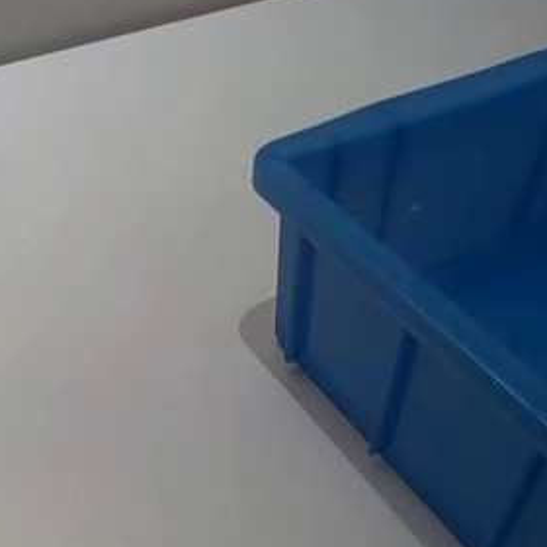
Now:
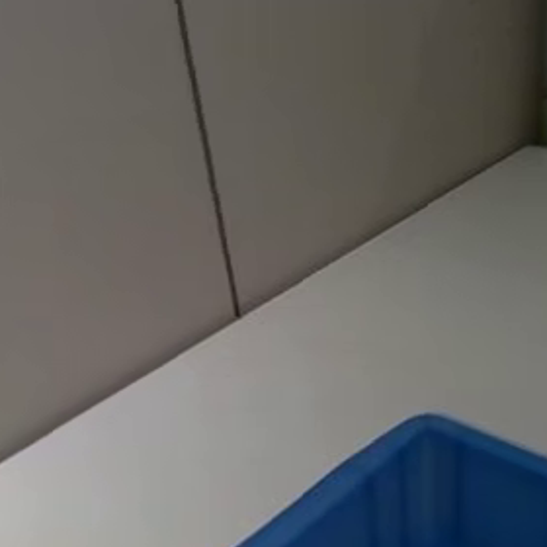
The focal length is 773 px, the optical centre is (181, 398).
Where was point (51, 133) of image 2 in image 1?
out of view
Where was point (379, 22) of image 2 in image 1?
out of view
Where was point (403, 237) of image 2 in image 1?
out of view
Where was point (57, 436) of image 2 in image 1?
[162, 32]
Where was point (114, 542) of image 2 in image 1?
[210, 138]
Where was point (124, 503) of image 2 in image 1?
[228, 106]
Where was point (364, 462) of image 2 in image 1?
out of view
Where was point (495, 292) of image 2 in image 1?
out of view
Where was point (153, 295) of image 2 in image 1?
out of view
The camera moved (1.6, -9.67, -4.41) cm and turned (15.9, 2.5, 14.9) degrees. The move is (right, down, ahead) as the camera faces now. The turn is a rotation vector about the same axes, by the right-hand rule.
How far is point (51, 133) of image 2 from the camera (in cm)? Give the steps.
Match in image 1: out of view, so can't triangulate
Estimated depth: about 47.6 cm
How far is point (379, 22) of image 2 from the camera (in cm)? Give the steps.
Match in image 1: out of view, so can't triangulate
Estimated depth: about 62.0 cm
